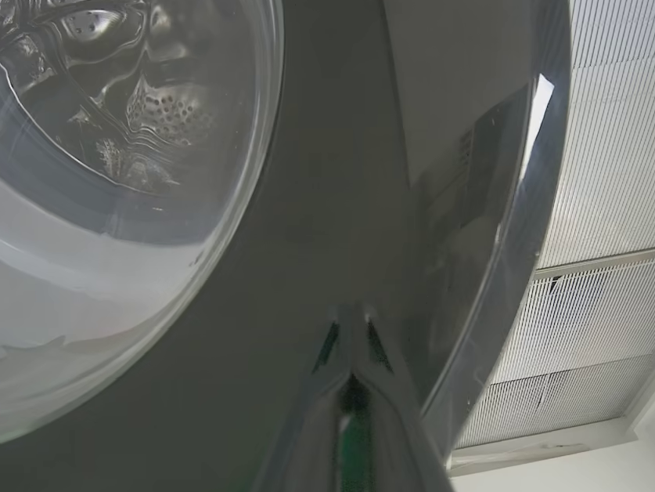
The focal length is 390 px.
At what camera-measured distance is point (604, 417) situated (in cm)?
238.7

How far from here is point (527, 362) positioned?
78.98 inches

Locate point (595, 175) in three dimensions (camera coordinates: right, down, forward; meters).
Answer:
(1.000, -0.262, 1.360)

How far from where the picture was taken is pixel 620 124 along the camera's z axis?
1.244 metres

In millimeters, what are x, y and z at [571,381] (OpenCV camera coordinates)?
(1424, 794, 2127)

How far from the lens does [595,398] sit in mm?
2237

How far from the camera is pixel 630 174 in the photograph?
135.5cm

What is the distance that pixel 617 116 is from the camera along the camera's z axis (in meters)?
1.226

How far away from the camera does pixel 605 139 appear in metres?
1.275

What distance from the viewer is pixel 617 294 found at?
172.3 cm

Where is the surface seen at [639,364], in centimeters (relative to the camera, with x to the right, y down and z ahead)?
(180.0, 68.6, 206.0)

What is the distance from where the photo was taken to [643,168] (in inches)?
52.74
